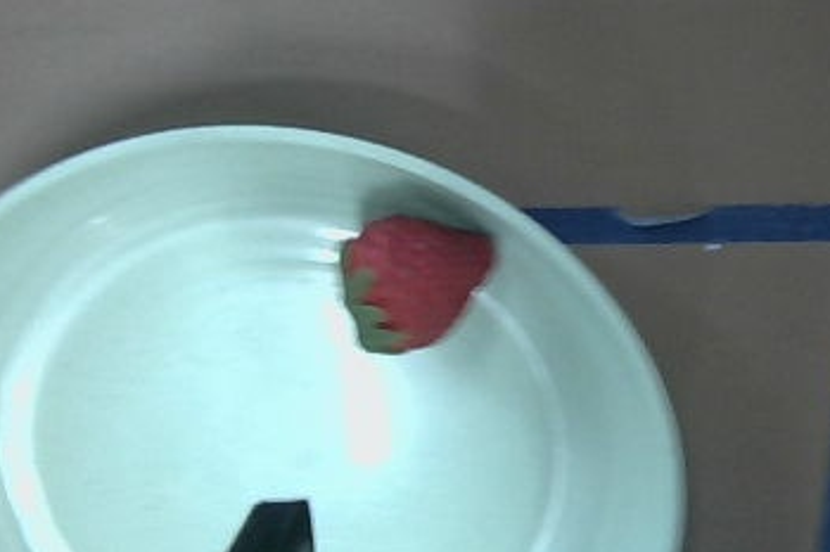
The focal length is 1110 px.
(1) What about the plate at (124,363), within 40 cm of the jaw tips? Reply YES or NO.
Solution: YES
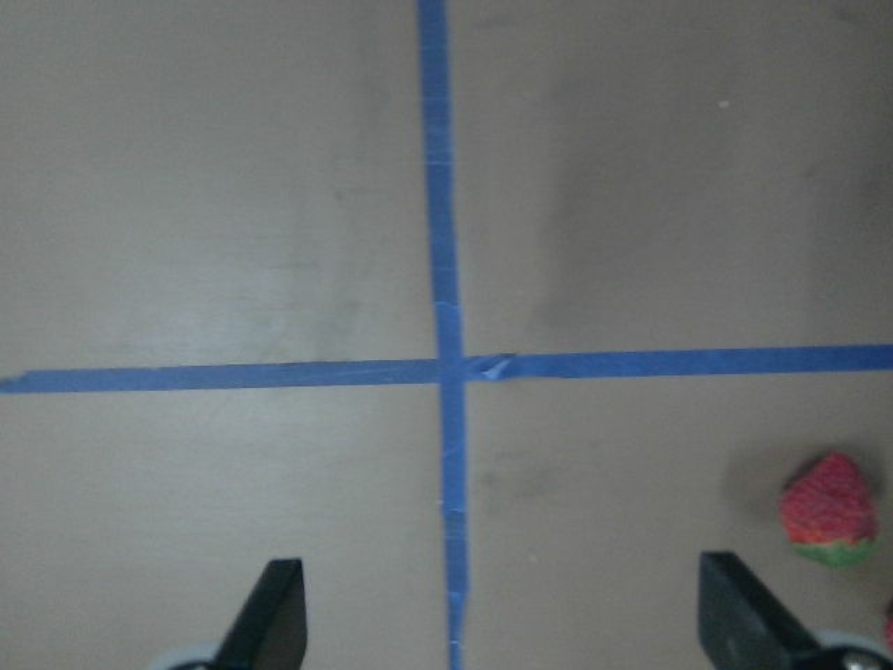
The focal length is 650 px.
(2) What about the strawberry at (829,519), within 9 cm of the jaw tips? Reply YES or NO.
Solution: NO
